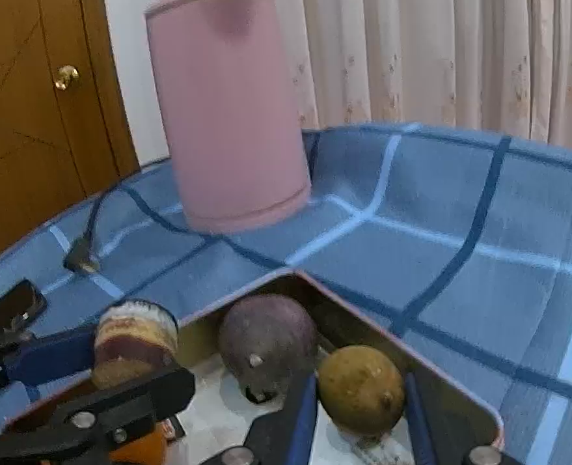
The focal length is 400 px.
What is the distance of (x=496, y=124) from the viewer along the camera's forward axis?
1218 millimetres

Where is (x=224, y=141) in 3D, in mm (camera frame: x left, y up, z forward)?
(56, 80, 344)

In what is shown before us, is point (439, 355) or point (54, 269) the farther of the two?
point (54, 269)

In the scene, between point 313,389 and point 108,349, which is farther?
point 108,349

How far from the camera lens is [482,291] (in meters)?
0.24

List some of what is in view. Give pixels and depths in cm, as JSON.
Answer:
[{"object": "brownish fruit", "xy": [360, 391], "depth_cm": 10.5}]

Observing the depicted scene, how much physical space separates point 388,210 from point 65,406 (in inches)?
12.43

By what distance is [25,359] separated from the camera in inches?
5.03

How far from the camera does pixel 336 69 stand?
3.298 ft

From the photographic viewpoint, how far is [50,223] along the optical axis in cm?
43.0

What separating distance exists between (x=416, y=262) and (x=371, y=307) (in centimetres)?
6.3

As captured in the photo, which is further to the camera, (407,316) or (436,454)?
(407,316)

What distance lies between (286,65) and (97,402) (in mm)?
332

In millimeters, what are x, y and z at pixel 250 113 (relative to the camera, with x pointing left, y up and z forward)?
(33, 104, 339)

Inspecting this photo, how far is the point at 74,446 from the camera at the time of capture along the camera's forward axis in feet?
0.27

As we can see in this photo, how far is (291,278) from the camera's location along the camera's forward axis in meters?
0.22

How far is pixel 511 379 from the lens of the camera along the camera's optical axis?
176mm

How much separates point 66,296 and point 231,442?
24.2cm
